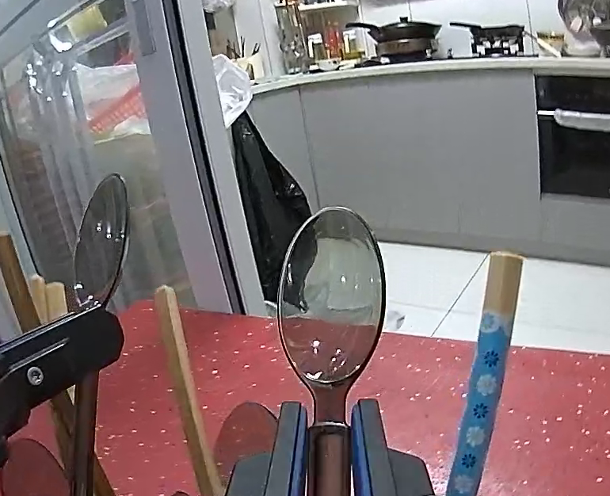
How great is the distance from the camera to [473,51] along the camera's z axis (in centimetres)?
181.1

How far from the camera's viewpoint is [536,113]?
1548 millimetres

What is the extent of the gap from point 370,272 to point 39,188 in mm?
1037

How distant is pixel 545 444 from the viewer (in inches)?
12.16

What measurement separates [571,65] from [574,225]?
591 millimetres

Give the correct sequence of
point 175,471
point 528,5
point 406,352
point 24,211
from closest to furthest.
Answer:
1. point 175,471
2. point 406,352
3. point 24,211
4. point 528,5

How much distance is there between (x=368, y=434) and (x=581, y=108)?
171.9 cm

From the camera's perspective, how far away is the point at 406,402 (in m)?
0.39

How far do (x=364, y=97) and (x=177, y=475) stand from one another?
181.8 cm

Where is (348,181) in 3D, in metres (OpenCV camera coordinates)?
(0.193, -0.298, 2.156)

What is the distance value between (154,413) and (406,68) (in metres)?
1.67

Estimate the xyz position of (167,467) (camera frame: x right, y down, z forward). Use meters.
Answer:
(-0.115, 0.177, 0.361)

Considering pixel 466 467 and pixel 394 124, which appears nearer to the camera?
pixel 466 467

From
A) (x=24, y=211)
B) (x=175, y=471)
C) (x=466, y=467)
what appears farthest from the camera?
(x=24, y=211)

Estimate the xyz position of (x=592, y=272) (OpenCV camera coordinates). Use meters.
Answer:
(1.068, 0.072, 1.594)

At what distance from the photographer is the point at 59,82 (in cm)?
68.9

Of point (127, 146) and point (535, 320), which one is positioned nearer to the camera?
point (127, 146)

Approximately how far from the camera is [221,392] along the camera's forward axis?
451 mm

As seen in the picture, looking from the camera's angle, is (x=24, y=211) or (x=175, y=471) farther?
(x=24, y=211)

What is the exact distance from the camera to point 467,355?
1.427ft

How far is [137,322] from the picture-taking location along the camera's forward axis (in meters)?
0.62

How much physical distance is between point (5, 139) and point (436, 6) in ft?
6.22

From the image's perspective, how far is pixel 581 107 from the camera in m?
1.44
